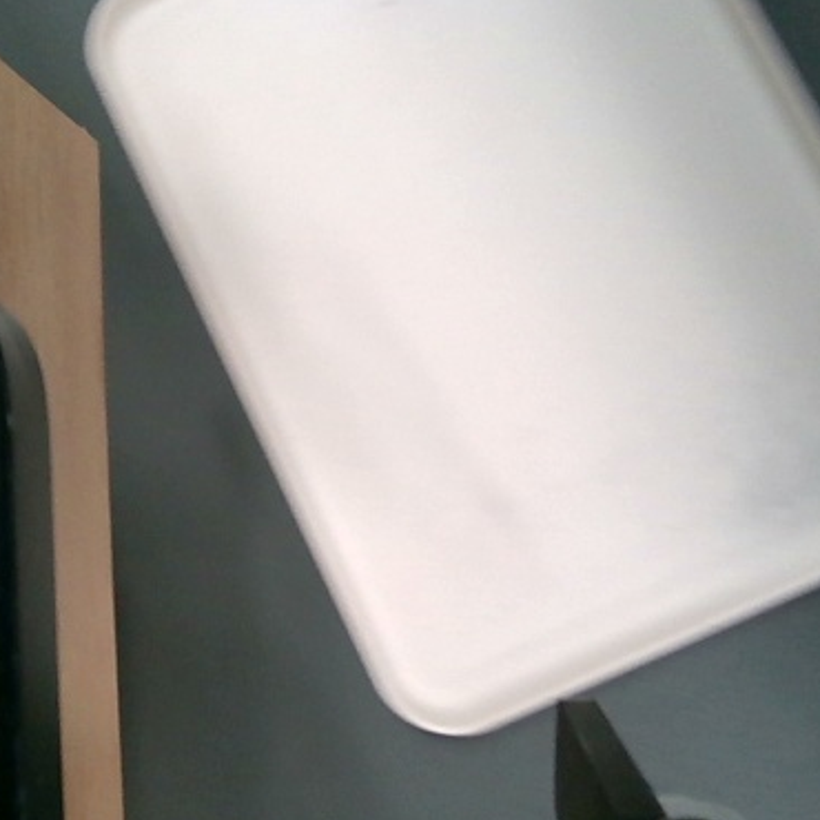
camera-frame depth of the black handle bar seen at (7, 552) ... 123mm
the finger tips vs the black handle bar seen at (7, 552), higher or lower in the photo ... Lower
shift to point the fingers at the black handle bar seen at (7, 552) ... Left 40mm, then up 38mm
